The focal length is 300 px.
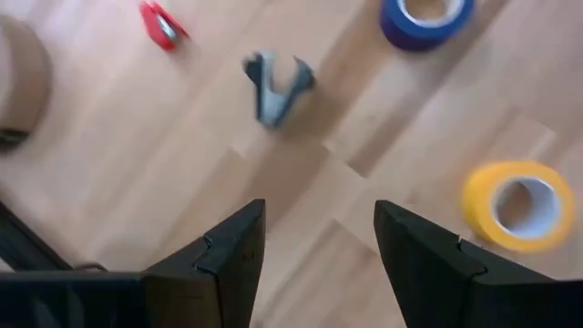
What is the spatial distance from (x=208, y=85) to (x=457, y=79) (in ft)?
0.658

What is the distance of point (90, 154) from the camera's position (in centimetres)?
26.1

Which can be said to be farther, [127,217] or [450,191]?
[127,217]

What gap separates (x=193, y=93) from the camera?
0.251m

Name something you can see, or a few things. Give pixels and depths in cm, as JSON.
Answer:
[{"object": "small red stapler", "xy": [161, 22], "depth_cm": 24.0}, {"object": "grey stapler remover", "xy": [272, 105], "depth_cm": 22.8}]

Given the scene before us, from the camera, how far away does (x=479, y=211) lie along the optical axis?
0.655ft

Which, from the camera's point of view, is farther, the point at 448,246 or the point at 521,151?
the point at 521,151

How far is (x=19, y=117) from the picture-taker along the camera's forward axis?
249 mm

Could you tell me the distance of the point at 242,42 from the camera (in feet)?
0.810

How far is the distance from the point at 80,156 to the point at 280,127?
183 millimetres

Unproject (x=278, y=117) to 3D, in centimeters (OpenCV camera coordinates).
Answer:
(-1.2, -3.8, 22.8)

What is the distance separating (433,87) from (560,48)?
9.5 centimetres

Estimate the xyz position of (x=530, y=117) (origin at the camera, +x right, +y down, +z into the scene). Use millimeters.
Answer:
(178, -36, 219)

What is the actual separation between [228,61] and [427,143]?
0.175 metres

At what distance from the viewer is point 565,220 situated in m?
0.192

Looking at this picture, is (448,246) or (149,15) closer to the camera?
(448,246)

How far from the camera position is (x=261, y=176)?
0.243 m

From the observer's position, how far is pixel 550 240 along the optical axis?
0.193 m
